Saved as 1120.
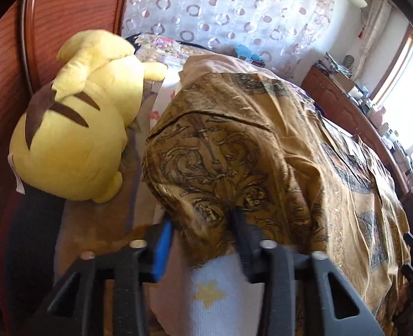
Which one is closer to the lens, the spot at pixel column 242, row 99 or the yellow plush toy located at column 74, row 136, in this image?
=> The spot at pixel column 242, row 99
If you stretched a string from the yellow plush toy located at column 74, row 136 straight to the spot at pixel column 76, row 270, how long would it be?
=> 0.232 m
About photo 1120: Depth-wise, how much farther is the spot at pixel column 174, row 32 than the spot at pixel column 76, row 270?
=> 1.360 m
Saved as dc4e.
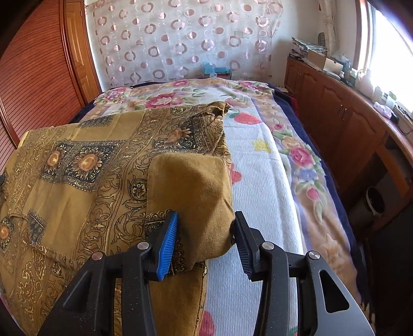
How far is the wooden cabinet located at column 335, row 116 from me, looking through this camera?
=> 0.798 m
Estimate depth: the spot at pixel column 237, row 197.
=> 0.216 m
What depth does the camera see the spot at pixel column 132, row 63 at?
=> 1.436 m
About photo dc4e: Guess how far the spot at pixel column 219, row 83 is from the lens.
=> 1.087 m
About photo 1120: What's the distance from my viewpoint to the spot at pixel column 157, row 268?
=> 0.067 m
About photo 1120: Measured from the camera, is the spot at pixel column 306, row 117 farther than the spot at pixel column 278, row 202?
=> Yes
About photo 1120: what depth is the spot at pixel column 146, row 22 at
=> 1.266 m
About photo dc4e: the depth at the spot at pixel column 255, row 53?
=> 1.330 m
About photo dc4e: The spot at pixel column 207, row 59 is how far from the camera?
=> 1.469 m
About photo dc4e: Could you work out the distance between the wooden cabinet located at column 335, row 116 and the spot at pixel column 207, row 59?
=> 1.448 m
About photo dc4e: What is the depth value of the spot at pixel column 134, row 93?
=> 1.083 m
